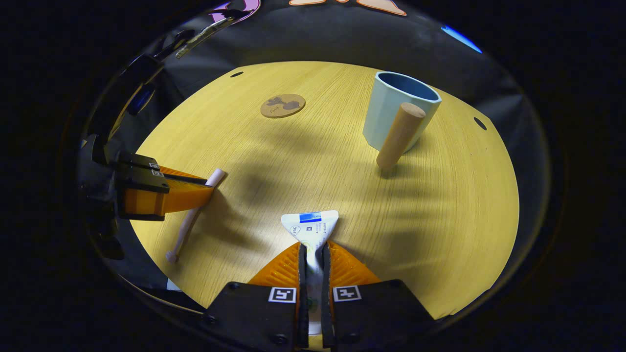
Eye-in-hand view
What's the 3D distance point (285, 62) to the white toothpaste tube seen at (311, 225)?
=> Approx. 641 millimetres
What distance separates the yellow wooden table seen at (302, 161) from the camera?
=> Approx. 195 millimetres
whats closer to the camera the pale blue cup seen at (393, 107) or the round cork coaster seen at (282, 106)
=> The pale blue cup
Say which is more distant from the camera: point (285, 62) or point (389, 215).
=> Point (285, 62)
Please compare the white toothpaste tube seen at (311, 225) and point (417, 143) and say which is nearer to the camera.
=> The white toothpaste tube seen at (311, 225)
For this image, is point (243, 114) less than 400 millimetres away from the camera? Write 1 for yes and 0 for no.
=> 1
